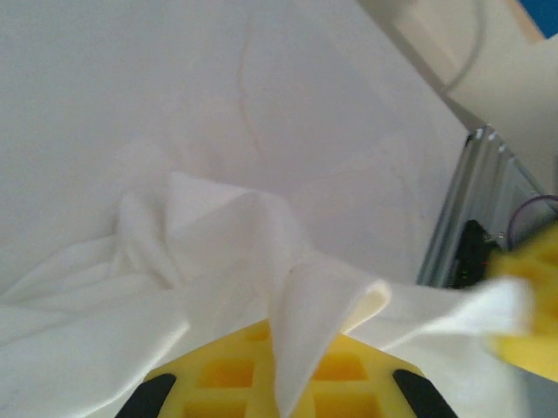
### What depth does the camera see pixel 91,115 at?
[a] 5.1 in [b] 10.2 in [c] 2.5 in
b

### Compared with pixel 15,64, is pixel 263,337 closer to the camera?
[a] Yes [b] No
a

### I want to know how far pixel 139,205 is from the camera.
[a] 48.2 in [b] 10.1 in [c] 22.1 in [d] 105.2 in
b

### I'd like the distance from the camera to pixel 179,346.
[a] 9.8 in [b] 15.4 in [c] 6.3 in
a

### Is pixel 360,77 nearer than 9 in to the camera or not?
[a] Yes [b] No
b

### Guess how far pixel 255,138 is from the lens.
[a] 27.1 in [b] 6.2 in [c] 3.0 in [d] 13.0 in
d

